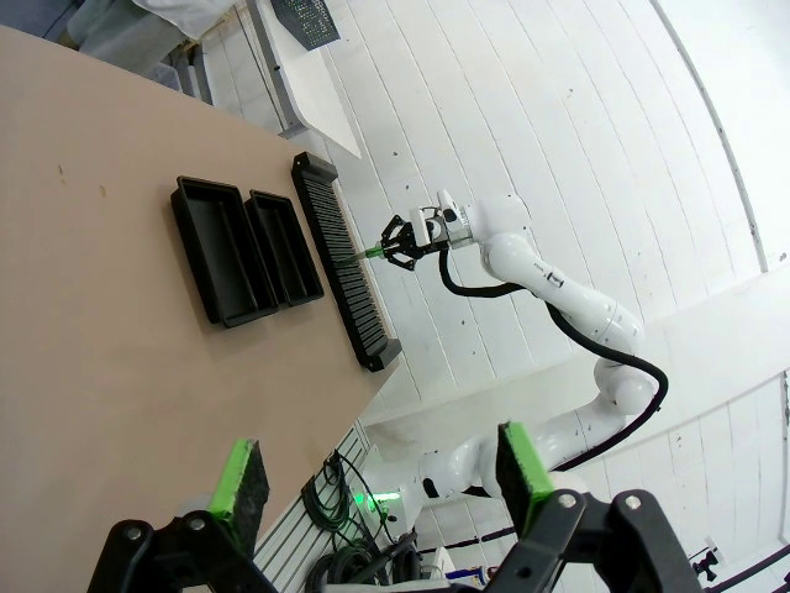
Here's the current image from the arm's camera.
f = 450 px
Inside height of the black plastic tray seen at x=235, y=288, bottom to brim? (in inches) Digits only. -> 1.0
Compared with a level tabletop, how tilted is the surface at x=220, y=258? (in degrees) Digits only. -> 1
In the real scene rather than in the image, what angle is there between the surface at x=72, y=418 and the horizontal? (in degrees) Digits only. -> 0
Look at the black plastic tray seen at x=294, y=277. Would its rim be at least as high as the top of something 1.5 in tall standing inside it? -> no
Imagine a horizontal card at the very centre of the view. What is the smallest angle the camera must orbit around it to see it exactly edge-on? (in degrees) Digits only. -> 14
